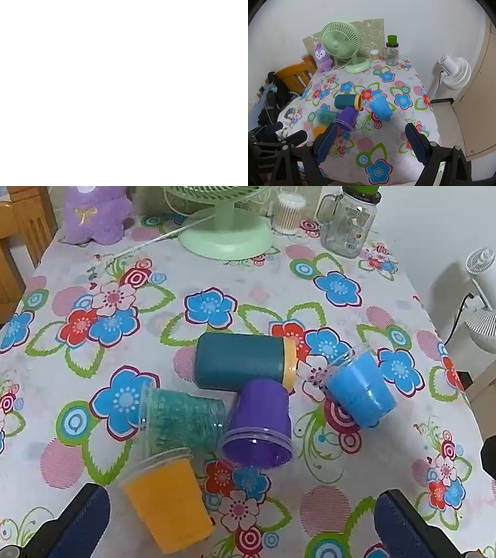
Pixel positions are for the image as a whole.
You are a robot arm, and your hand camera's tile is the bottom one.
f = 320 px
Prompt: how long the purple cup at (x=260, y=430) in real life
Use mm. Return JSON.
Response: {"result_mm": 93}

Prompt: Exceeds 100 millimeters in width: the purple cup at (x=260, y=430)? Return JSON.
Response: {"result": false}

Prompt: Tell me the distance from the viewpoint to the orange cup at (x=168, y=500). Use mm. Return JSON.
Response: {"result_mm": 253}

